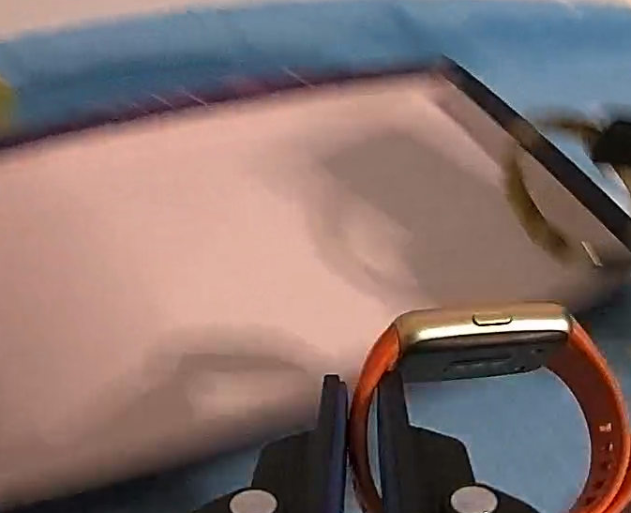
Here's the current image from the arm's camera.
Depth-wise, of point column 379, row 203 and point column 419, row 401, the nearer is point column 419, row 401.
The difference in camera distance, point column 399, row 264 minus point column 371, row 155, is -5.6 cm.
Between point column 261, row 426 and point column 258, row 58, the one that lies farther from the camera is point column 258, row 58.
